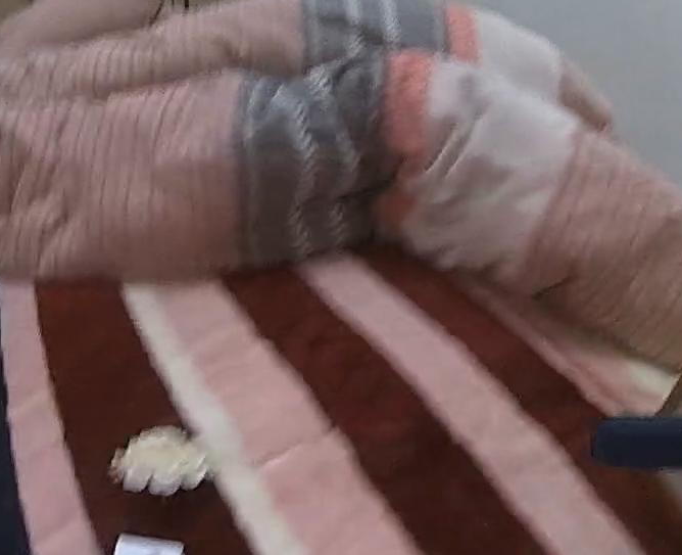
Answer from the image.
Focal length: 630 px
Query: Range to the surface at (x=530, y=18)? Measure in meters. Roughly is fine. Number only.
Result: 2.56
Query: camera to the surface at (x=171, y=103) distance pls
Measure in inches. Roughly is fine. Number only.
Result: 21
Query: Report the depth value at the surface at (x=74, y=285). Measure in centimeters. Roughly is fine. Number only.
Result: 52
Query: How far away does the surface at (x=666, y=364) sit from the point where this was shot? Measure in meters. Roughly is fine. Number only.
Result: 0.51
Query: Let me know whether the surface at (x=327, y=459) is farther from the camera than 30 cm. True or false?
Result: true
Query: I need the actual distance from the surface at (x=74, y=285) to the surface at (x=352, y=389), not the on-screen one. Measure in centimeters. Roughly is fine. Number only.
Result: 27
